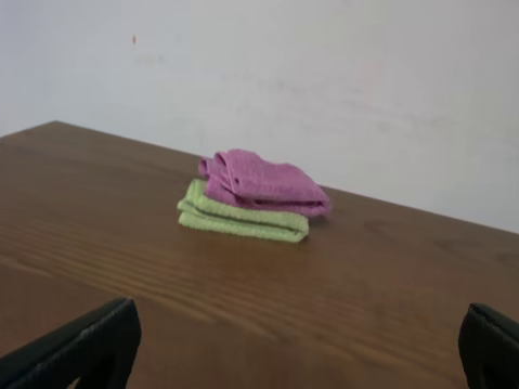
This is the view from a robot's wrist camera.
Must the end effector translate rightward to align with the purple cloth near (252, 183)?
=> No
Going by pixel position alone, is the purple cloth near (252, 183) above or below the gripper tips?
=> Above
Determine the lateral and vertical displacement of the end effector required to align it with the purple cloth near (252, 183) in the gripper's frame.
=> Left by 0.053 m and down by 0.104 m
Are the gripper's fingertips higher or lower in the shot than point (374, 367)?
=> Higher
